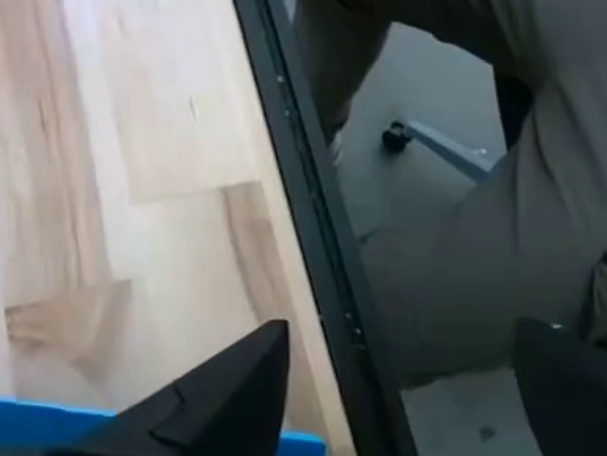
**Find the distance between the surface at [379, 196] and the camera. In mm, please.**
about 1048 millimetres

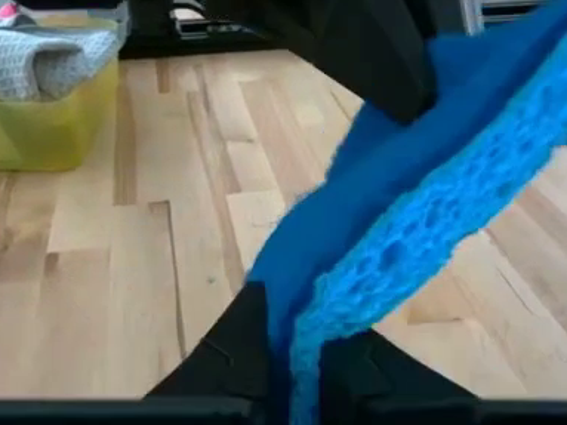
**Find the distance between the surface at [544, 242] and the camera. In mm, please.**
about 356 millimetres

